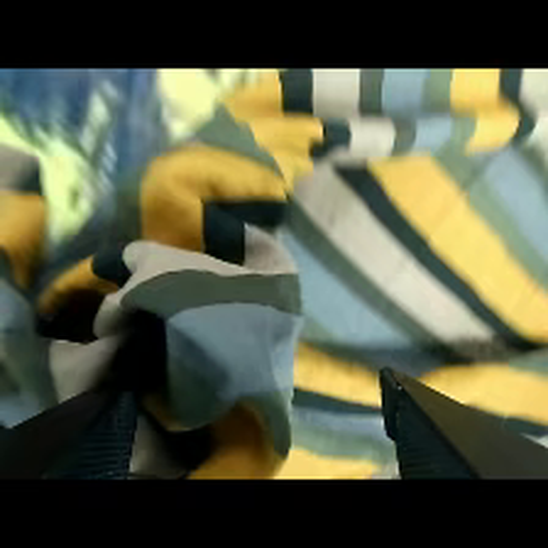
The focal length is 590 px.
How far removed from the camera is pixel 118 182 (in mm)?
215
